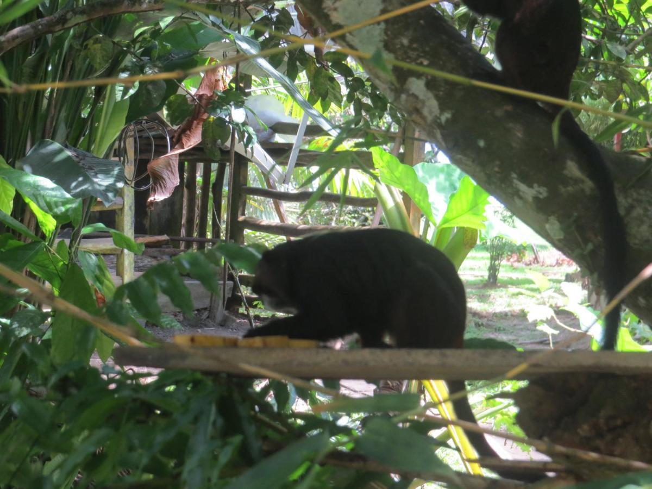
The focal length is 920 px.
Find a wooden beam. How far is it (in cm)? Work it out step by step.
Location: (308, 194)
Edge pixels: (242, 190), (377, 202)
Size in the image = √((377 − 242)² + (202 − 190)²) = 136 px
True size ≈ 67.9 cm
Depth = focal length × true size ÷ size in the image = 920 × 67.9 ÷ 136 = 459.3 cm
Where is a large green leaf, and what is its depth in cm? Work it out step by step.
Location: (276, 74)
Edge pixels: (212, 17), (336, 133)
Size in the image = √((336 − 212)² + (133 − 17)²) = 170 px
True size ≈ 54.2 cm
Depth = focal length × true size ÷ size in the image = 920 × 54.2 ÷ 170 = 293.3 cm
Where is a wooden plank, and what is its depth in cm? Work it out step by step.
Location: (127, 214)
Edge pixels: (123, 281), (132, 131)
Size in the image = √((132 − 123)² + (281 − 131)²) = 150 px
True size ≈ 64.3 cm
Depth = focal length × true size ÷ size in the image = 920 × 64.3 ÷ 150 = 394.4 cm
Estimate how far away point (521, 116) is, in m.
2.046
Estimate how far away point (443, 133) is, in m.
2.089
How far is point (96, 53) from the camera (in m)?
2.518
